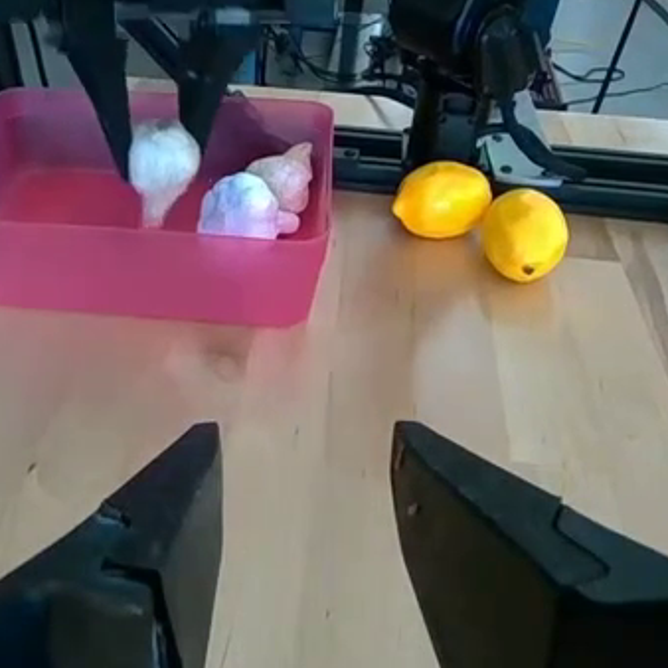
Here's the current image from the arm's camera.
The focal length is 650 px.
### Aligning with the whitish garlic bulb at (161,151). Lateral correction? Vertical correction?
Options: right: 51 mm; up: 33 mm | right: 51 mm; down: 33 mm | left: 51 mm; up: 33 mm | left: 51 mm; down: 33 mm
left: 51 mm; up: 33 mm

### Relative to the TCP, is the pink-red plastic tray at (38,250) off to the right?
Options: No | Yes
No

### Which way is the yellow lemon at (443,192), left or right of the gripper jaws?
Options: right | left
right

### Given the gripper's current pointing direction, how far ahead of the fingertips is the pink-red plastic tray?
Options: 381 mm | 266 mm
266 mm

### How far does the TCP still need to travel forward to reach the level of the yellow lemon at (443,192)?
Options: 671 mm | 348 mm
348 mm

